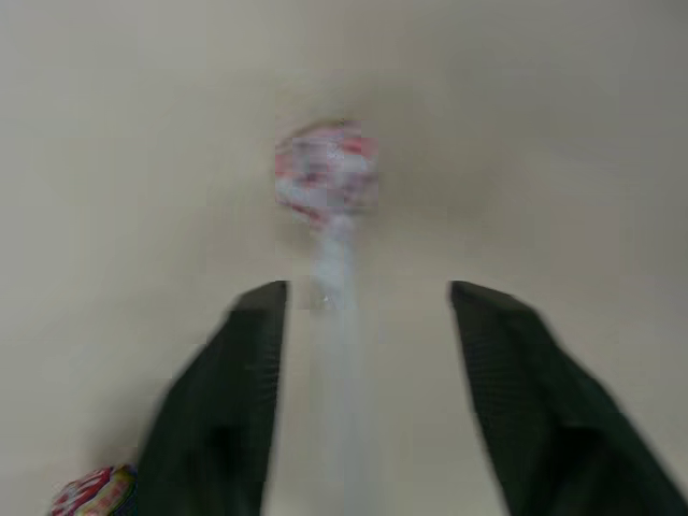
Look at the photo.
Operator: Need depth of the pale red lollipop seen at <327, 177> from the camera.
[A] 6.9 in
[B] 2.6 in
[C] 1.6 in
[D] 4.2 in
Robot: D
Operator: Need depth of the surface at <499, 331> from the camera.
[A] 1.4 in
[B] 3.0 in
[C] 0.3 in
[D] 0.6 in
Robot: B
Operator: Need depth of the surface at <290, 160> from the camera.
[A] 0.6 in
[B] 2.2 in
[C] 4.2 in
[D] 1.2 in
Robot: C
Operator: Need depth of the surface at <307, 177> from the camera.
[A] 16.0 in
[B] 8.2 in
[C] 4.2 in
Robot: C
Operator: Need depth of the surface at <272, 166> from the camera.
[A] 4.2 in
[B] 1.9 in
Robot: A
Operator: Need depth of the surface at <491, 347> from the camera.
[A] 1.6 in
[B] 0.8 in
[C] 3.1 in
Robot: C
